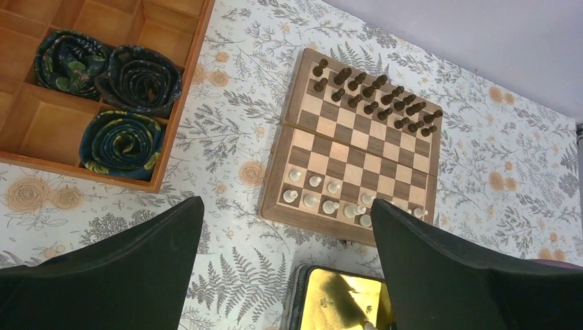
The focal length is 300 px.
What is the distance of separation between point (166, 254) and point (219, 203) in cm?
32.6

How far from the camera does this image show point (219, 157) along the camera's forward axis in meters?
0.44

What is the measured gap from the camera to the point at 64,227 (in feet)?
1.18

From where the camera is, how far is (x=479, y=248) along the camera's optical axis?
0.08 m

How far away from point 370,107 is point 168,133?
0.32 meters

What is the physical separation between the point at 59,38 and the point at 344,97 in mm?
396

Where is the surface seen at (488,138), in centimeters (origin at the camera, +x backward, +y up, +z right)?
(-61.6, 6.2, 41.1)

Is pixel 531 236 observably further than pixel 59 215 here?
Yes

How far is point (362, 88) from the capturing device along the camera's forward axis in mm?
514

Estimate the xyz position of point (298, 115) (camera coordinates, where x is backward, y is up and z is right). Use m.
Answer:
(-0.463, 0.082, 0.008)

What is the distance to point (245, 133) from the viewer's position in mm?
459

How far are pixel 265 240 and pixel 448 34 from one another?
52.4cm

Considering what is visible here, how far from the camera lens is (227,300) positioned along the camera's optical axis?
398 millimetres

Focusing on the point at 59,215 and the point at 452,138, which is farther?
the point at 452,138

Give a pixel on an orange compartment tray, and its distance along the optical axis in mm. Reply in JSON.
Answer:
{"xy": [44, 130], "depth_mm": 374}

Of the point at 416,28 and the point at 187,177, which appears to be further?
the point at 416,28

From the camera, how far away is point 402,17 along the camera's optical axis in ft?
1.84

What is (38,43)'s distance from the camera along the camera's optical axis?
15.09 inches
